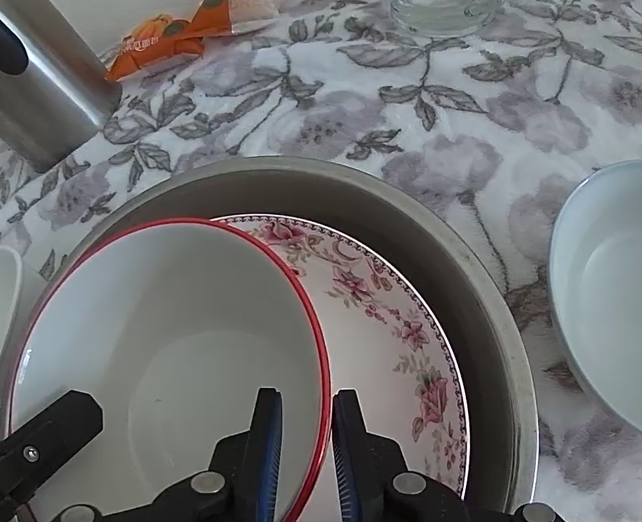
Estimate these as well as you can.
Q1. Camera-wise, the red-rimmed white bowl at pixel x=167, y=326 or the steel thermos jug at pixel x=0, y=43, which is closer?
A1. The red-rimmed white bowl.

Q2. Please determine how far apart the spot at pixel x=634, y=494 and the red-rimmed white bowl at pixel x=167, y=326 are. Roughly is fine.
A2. Around 21 cm.

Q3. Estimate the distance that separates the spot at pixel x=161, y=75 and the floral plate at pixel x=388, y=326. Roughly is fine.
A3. Around 33 cm.

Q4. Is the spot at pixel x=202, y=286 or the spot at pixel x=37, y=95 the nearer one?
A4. The spot at pixel x=202, y=286.

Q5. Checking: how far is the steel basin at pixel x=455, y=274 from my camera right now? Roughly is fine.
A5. Around 14 cm.

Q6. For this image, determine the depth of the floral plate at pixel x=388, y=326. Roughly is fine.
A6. Around 15 cm.

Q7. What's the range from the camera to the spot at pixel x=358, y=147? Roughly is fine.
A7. Around 25 cm.

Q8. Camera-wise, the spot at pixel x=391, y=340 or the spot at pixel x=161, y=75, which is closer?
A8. The spot at pixel x=391, y=340.

